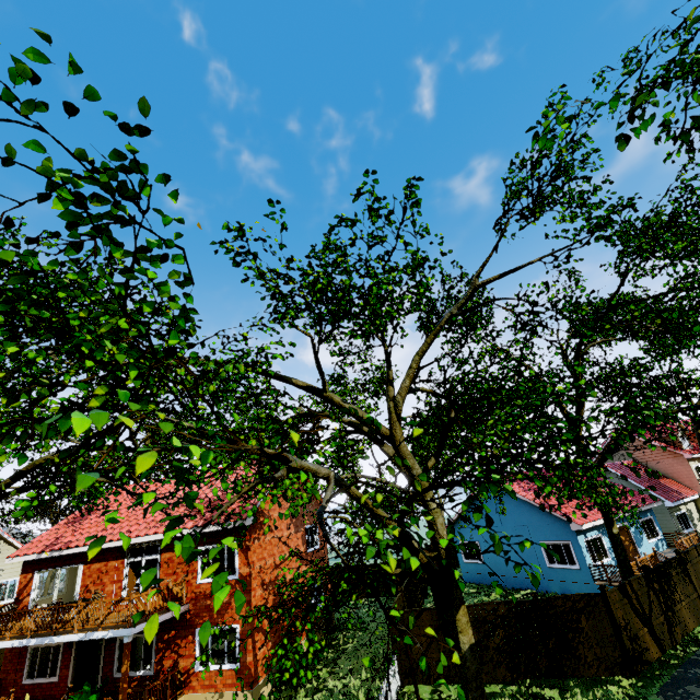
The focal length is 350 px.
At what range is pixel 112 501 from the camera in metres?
21.2

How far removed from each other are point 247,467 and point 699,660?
17.7 m

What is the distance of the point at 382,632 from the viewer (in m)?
19.0

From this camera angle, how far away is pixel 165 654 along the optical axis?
48.0 ft

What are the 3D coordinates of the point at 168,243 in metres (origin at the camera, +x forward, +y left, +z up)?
(2.68, 1.39, 0.82)

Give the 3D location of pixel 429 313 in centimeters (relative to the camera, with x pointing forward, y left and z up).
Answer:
(1728, -392, 181)

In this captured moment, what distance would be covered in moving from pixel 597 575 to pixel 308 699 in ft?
53.1

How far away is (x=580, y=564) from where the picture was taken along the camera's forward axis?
1984 cm

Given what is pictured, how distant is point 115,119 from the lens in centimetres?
217

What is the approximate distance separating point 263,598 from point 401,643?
612 centimetres

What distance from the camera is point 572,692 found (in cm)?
1148

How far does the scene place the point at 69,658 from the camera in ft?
51.4

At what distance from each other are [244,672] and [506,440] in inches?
593

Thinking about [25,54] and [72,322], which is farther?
[72,322]

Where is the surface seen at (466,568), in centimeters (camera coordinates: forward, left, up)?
(2650, -882, -1652)

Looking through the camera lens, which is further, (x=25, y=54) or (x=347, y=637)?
(x=347, y=637)

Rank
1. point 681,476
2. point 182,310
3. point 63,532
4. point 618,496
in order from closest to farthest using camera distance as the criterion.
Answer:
1. point 182,310
2. point 618,496
3. point 63,532
4. point 681,476

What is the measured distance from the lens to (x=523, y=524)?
22.9m

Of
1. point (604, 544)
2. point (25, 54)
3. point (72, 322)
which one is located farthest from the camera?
point (604, 544)

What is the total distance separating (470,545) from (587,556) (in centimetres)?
2256

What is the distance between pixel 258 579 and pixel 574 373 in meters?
17.2

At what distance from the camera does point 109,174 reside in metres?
2.44

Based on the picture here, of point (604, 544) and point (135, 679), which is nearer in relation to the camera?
point (135, 679)
